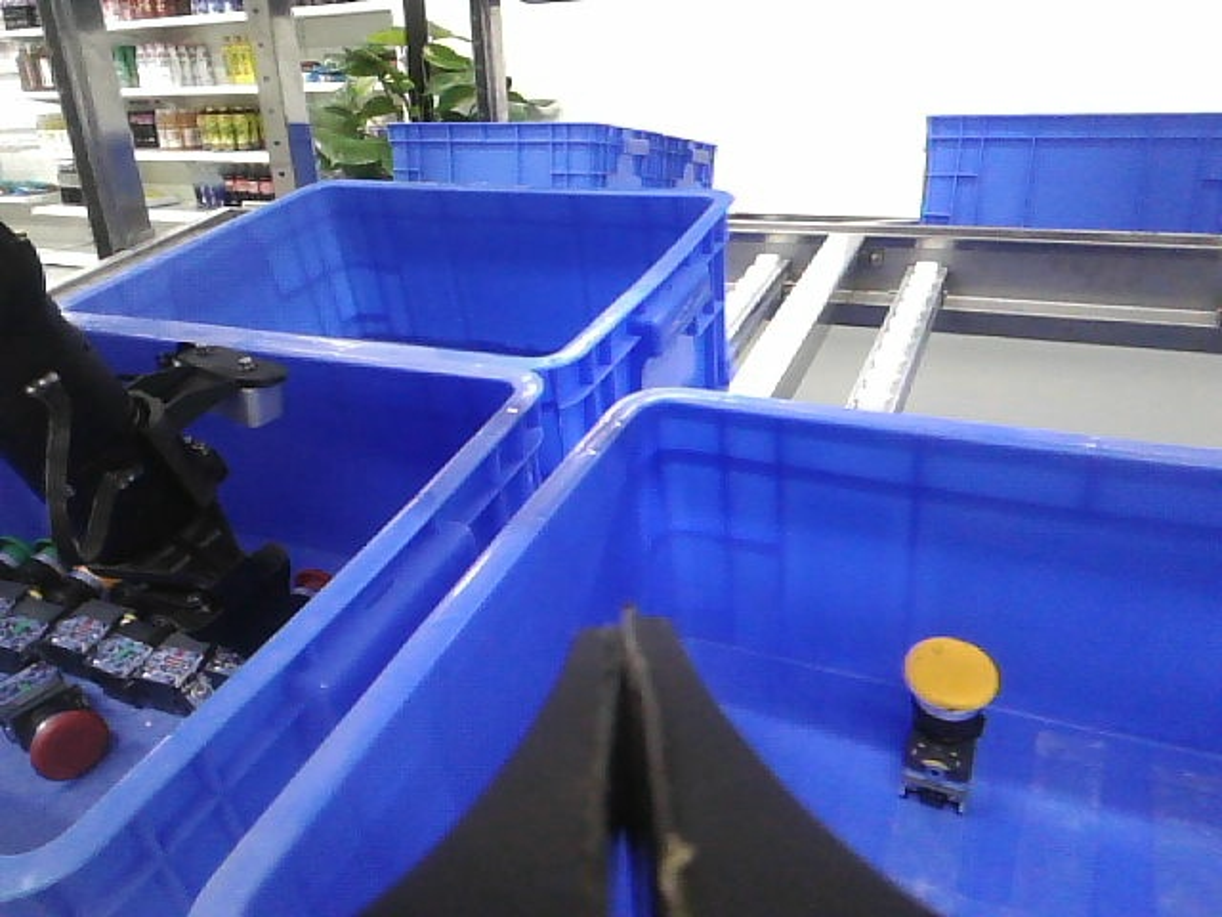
the move from the red button at pixel (69, 744) to the yellow button at pixel (951, 673) in camera left/right, up/down, forward/back? (in m)
Answer:
right by 0.429, up by 0.061, back by 0.097
With the gripper camera view in mind, would the yellow button at pixel (951, 673) be wider than 0.02 m?
Answer:
Yes
